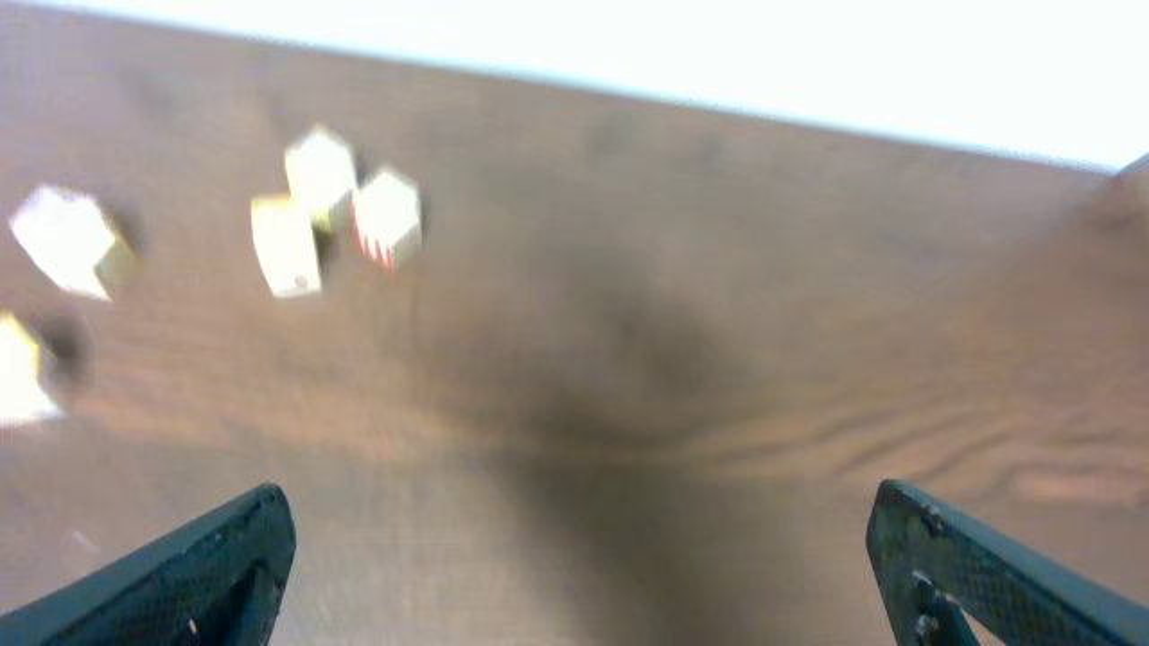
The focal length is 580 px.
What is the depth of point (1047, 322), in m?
0.48
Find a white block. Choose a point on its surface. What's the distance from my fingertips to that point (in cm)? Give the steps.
Where the fingertips would meet: at (568, 534), depth ≈ 9.5 cm
White block: at (280, 223), depth ≈ 36.2 cm
Ahead = object depth − fingertip depth = 36.2 − 9.5 = 26.7 cm
Right of the fingertips ≈ -18.0 cm
Down from the fingertips ≈ -9.6 cm
Distance = √(ahead² + right² + down²) = √(26.7² + (-18.0)² + (-9.6)²) = 33.6 cm
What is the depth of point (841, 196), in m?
0.51
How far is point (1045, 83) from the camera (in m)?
0.51
